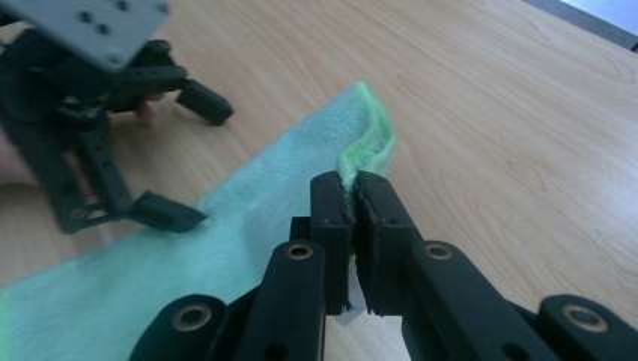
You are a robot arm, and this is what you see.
Operator: What's the length of the vector from pixel column 208, row 230 to pixel column 470, row 86? (Unit: cm) Digits only.
Robot: 25.6
Operator: What's the length of the vector from pixel column 161, row 143 to pixel column 441, row 196? (Unit: cm) Digits only.
Robot: 22.0
Operator: What's the length of the vector from pixel column 410, row 109 to pixel column 539, row 30? (Unit: cm) Digits only.
Robot: 19.7
Operator: Is pixel column 410, row 109 more than 10 cm from where the picture was taken? Return a boolean.
Robot: True
Operator: How far is pixel column 441, row 196 from where the picture was taken? (Unit: cm) Digits only.
Robot: 23.2
